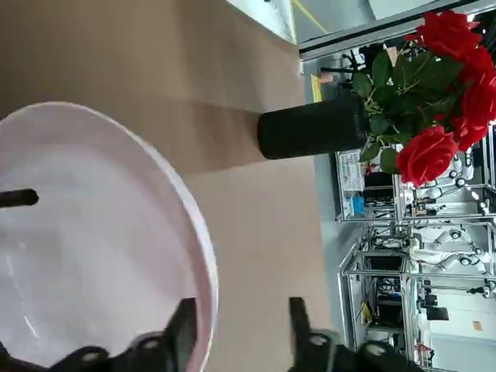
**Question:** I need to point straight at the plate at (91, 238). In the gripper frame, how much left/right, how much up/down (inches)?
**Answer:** The gripper should go 3.8in left and 1.0in up.

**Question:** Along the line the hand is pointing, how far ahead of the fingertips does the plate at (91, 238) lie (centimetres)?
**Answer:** It's 3.9cm.

